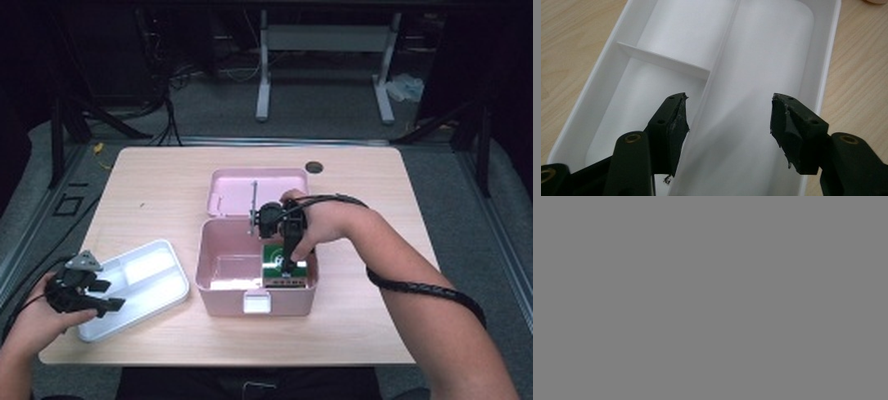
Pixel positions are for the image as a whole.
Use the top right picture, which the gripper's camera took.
[request] Please tell me the depth of the white tray at column 827, row 61 as seen from the camera. No need to be exact. Tell me briefly.
[reply] Its depth is about 131 mm.
[request] How far does point column 795, row 47 lie from the point of view of this shot? No need to be exact. Tell me briefly.
[reply] The camera is 164 mm from point column 795, row 47.
[request] Point column 689, row 113 closer than 87 mm to the lens?
[reply] no
[request] If I'm looking through this camera, how far away is point column 688, row 188? No need to be exact. Tell me briefly.
[reply] Close to 137 mm.
[request] What's the depth of point column 597, row 126 in this frame? No need to be exact. Tell me briefly.
[reply] Point column 597, row 126 sits about 145 mm away.
[request] What distance separates point column 687, row 91 from the camera? No need to be exact. Tell me briefly.
[reply] Somewhere near 154 mm.
[request] For this image, is point column 596, row 154 less than 110 mm away from the camera?
[reply] no
[request] Can you tell how far point column 785, row 12 is from the camera? No need to be exact. Tell me briefly.
[reply] Roughly 172 mm from the viewpoint.
